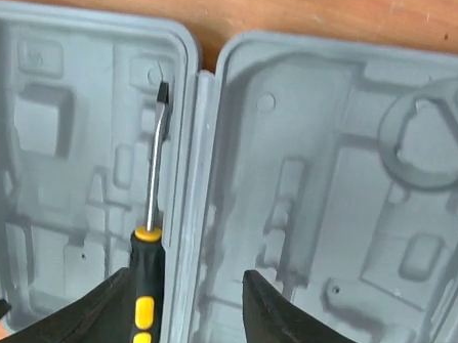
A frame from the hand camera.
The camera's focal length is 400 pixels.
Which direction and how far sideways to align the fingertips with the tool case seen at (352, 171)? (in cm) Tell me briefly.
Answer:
7.6 cm right, more or less.
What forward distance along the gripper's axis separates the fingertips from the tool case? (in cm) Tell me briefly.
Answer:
5.9 cm more.
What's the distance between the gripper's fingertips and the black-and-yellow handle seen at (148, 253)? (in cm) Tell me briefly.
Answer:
Close to 6.3 cm.
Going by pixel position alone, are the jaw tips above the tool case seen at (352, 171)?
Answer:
No.
